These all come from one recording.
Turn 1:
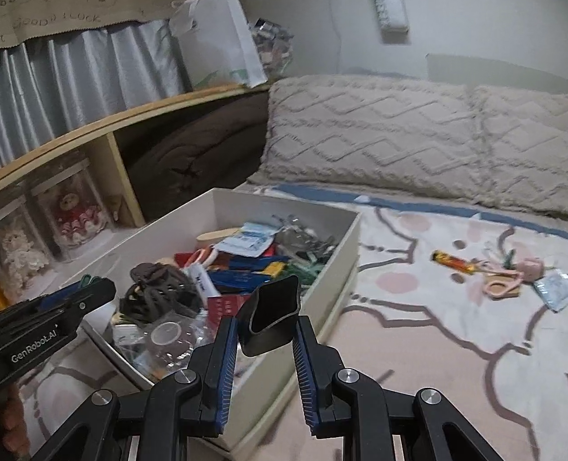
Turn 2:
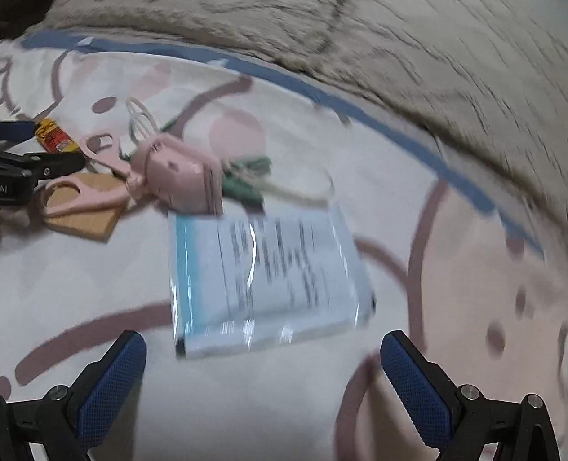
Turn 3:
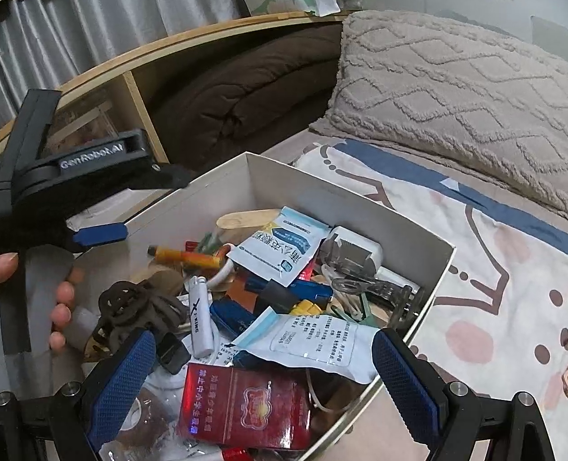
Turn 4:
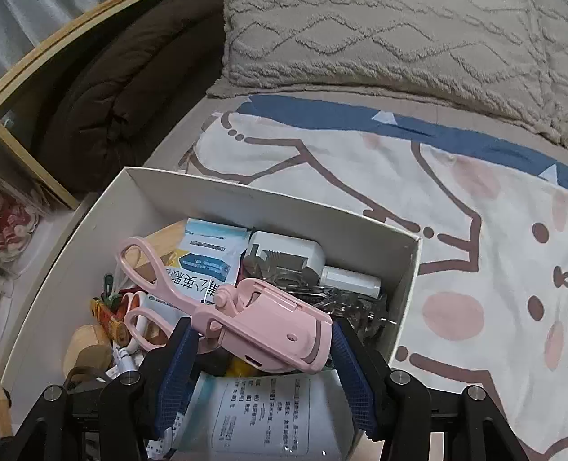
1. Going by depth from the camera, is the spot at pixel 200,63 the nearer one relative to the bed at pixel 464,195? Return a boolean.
false
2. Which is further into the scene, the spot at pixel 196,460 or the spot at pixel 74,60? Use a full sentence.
Between the spot at pixel 196,460 and the spot at pixel 74,60, the more distant from the lens is the spot at pixel 74,60.
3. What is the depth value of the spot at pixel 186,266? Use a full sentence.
Measured from the camera, the spot at pixel 186,266 is 209 mm away.
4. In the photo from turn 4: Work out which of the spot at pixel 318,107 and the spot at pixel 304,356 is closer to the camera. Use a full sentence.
The spot at pixel 318,107 and the spot at pixel 304,356 differ in depth, and the closer of them is the spot at pixel 304,356.
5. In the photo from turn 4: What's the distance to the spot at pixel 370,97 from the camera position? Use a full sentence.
Relative to the camera, the spot at pixel 370,97 sits at a depth of 431 mm.
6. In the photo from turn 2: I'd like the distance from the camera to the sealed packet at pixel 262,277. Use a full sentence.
The scene depth at the sealed packet at pixel 262,277 is 127 mm.
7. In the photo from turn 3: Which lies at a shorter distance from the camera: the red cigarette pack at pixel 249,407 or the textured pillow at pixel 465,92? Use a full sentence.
The nearer to the camera, of the red cigarette pack at pixel 249,407 and the textured pillow at pixel 465,92, is the red cigarette pack.
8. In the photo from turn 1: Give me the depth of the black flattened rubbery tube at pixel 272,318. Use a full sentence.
The camera sees the black flattened rubbery tube at pixel 272,318 at a depth of 110 mm.
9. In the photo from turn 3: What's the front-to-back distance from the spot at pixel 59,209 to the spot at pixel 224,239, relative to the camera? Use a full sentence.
The range offset of the spot at pixel 224,239 beyond the spot at pixel 59,209 is 191 mm.
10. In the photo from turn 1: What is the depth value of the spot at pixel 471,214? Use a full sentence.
Measured from the camera, the spot at pixel 471,214 is 479 mm away.
